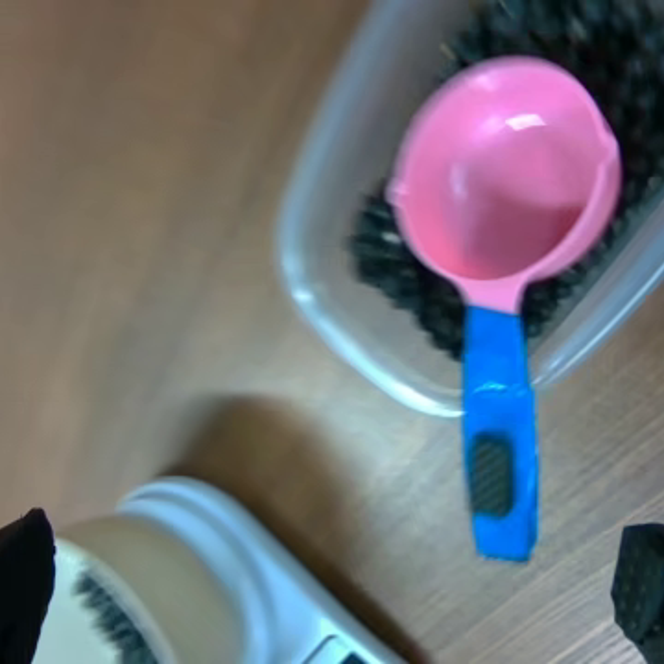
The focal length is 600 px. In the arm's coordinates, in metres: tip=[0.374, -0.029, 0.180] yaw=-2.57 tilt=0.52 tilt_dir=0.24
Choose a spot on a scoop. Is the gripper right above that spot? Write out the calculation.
Scoop: at (504, 187)
Spot straight below the gripper: (514, 358)
Error right in the image ≈ -0.019 m
Error up in the image ≈ 0.052 m
Image right, in the arm's axes = (cos(yaw), sin(yaw)) = (cos(-2.57), sin(-2.57)) = (-0.841, -0.541)
Image up, in the arm's axes = (-sin(yaw), cos(yaw)) = (0.541, -0.841)
Move = error right × image right + error up × image up = -0.019 × (-0.841, -0.541) + 0.052 × (0.541, -0.841) = (0.044, -0.033) m
Goal = tip + move = (0.374, -0.029) + (0.044, -0.033) = (0.418, -0.062) m
Distance to move = √(0.044² + (-0.033)²) = 0.055 m
Lined up (within 0.02 m)? 0.055 ≥ 0.02, so no
